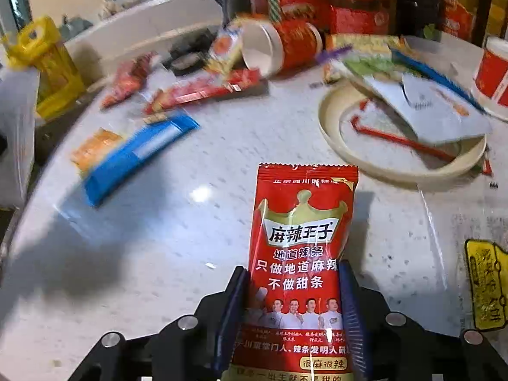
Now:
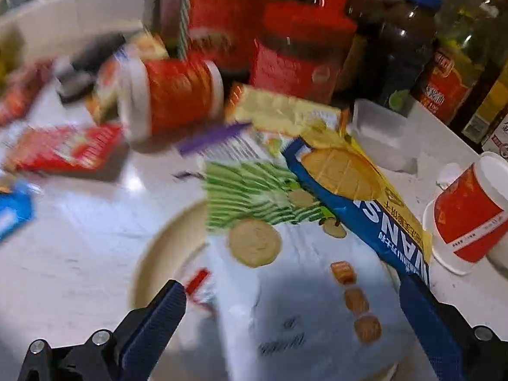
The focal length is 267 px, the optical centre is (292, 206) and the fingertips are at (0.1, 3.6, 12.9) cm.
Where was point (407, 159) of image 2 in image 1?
[449, 65]
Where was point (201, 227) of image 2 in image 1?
[347, 95]
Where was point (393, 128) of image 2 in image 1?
[432, 50]
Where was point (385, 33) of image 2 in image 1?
out of view
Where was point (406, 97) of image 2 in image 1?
[434, 29]
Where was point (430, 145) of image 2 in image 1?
[460, 58]
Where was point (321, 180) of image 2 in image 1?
[411, 58]
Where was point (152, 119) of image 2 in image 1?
[284, 55]
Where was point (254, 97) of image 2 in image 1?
[343, 38]
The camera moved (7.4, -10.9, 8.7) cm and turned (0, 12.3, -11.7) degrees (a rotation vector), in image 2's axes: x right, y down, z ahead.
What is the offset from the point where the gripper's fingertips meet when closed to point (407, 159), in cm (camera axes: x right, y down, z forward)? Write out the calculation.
Same point in image 1: (449, 65)
Lens distortion: too large to triangulate
Depth ≈ 24.6 cm
Right of the camera ≈ 11.5 cm
Down from the camera ≈ -4.7 cm
Offset = (right, down, depth) − fingertips = (11.5, -4.7, 24.6) − (0.1, 3.6, 12.9) = (11.4, -8.3, 11.7) cm
Between the fingers? no
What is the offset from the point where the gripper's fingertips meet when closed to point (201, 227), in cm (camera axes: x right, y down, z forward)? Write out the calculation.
Same point in image 1: (347, 95)
Lens distortion: too large to triangulate
Depth ≈ 15.9 cm
Right of the camera ≈ -5.7 cm
Down from the camera ≈ 1.4 cm
Offset = (right, down, depth) − fingertips = (-5.7, 1.4, 15.9) − (0.1, 3.6, 12.9) = (-5.8, -2.2, 3.0) cm
Between the fingers? no
